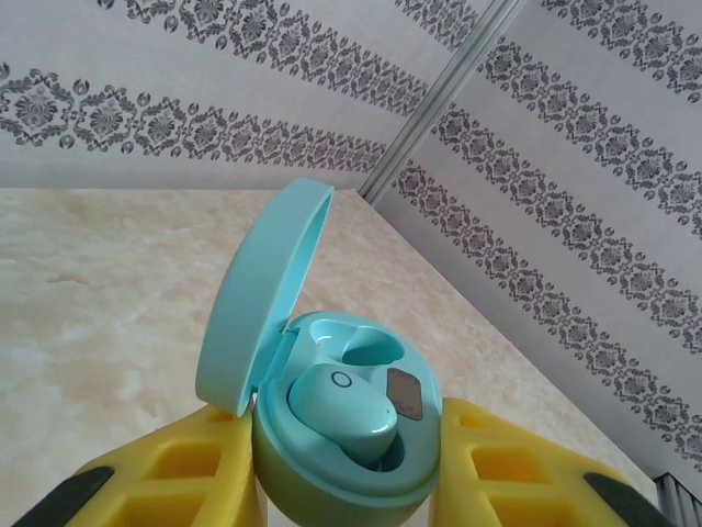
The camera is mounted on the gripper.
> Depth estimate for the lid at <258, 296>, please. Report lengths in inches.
2.7
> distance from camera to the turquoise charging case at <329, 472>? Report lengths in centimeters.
7.0
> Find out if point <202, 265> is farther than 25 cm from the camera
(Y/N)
Y.
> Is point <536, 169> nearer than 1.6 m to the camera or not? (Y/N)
Y.
